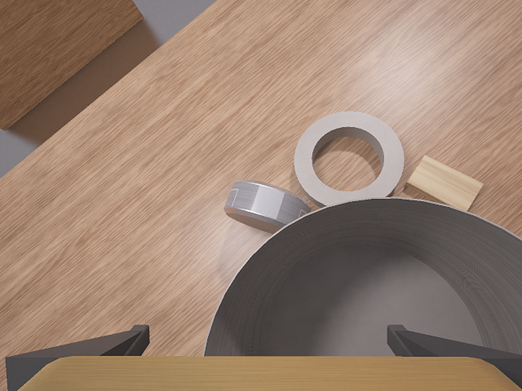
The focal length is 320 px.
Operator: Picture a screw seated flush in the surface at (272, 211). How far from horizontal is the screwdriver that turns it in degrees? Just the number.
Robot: 68
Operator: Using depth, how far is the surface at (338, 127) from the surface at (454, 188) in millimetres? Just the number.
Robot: 135
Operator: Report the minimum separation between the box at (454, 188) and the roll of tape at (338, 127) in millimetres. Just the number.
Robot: 8
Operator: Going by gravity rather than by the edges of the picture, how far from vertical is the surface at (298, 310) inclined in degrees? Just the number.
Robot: 90
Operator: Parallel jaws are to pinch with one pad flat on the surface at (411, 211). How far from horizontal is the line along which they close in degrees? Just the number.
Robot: 1
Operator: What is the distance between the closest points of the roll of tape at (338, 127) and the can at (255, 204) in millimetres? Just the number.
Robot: 13
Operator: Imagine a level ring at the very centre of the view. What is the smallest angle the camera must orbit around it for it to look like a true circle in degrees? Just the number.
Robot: 21
